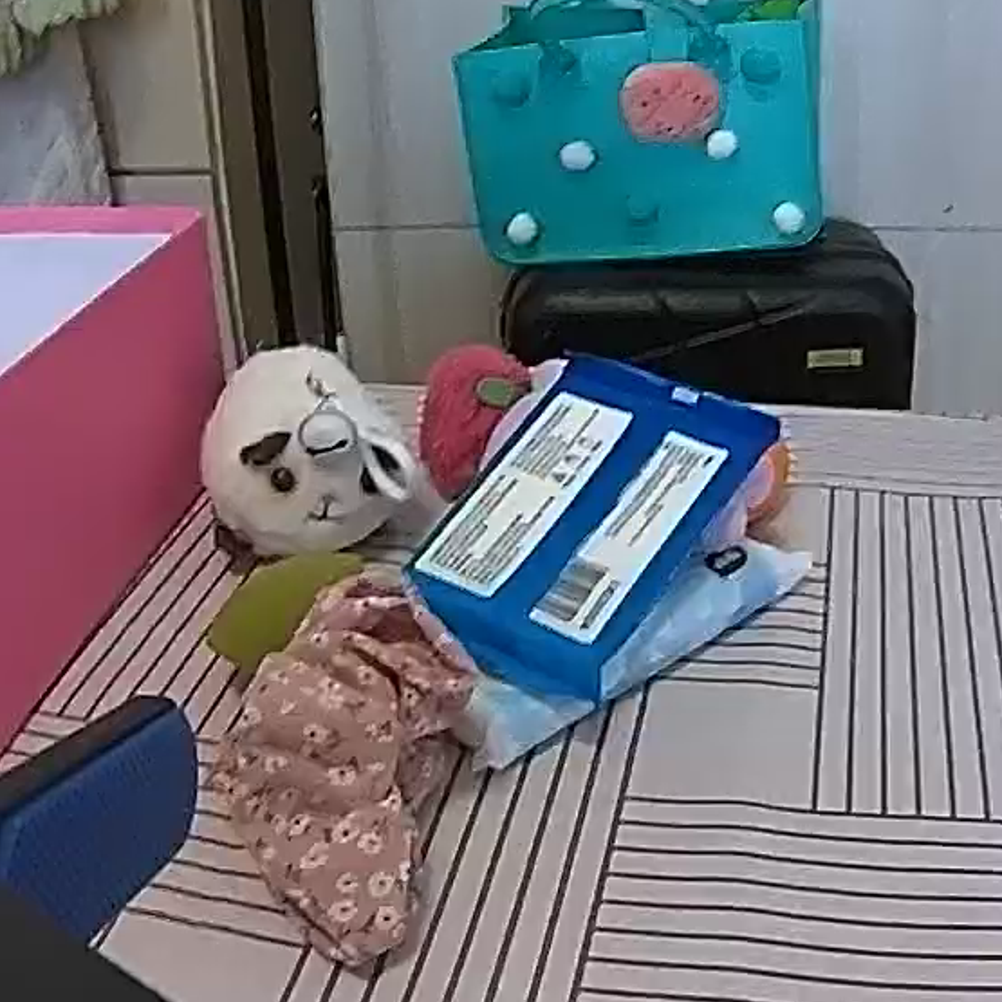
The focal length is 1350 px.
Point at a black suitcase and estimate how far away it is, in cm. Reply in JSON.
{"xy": [715, 311], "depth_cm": 107.2}
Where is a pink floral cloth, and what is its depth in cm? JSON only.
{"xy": [336, 780], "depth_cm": 31.1}
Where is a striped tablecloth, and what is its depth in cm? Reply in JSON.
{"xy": [815, 780], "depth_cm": 36.8}
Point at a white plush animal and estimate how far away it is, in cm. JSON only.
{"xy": [300, 464], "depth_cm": 44.8}
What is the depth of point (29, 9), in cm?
116.4
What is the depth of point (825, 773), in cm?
37.0
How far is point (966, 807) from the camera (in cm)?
35.2
